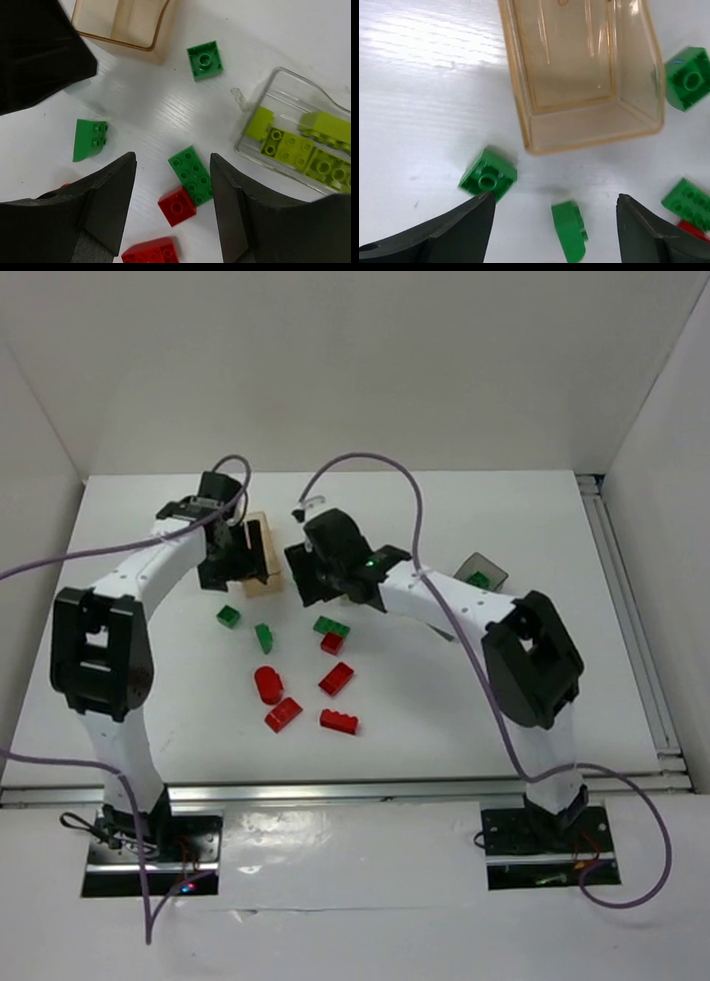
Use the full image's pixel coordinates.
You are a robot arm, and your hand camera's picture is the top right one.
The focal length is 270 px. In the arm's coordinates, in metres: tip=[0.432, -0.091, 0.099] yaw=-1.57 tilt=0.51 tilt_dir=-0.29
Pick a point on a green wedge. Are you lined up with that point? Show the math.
Green wedge: pixel (570, 232)
Where the gripper would land: (539, 152)
Offset right in the image ~ 0.021 m
Offset up in the image ~ -0.059 m
Image right, in the arm's axes = (cos(yaw), sin(yaw)) = (cos(-1.57), sin(-1.57)) = (0.001, -1.000)
Image up, in the arm's axes = (-sin(yaw), cos(yaw)) = (1.000, 0.001)
Move = offset right * image right + offset up * image up = 0.021 * (0.001, -1.000) + (-0.059) * (1.000, 0.001) = (-0.059, -0.021) m
New position = tip + move = (0.432, -0.091) + (-0.059, -0.021) = (0.373, -0.112) m
Length of the move = sqrt((-0.059)**2 + (-0.021)**2) = 0.063 m
Lined up (within 0.02 m)? 0.063 >= 0.02, so no
